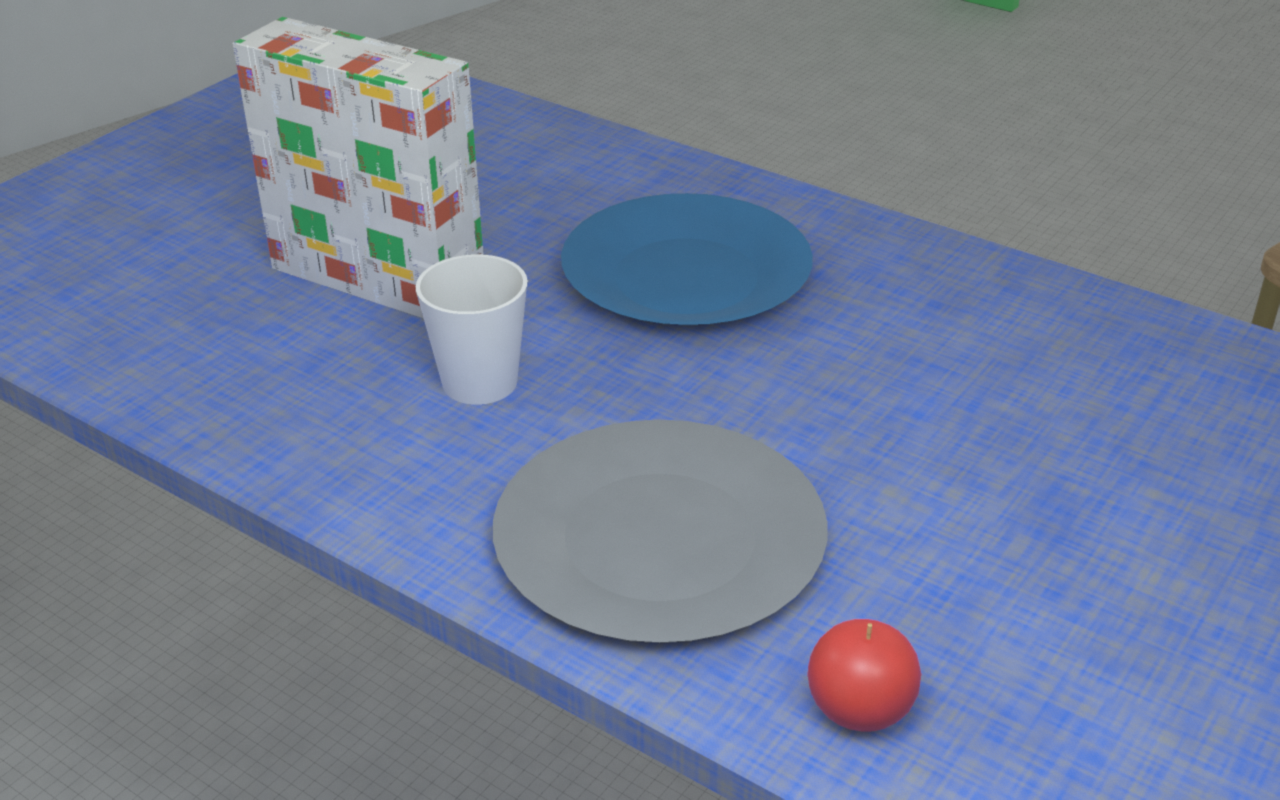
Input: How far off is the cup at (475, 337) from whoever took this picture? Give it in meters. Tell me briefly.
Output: Depth: 1.08 metres.
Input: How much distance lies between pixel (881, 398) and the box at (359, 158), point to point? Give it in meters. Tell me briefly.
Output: It's about 0.43 metres.
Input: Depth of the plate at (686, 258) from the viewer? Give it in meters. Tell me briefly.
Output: I'd estimate 1.28 metres.
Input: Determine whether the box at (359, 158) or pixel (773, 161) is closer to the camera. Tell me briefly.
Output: The box at (359, 158).
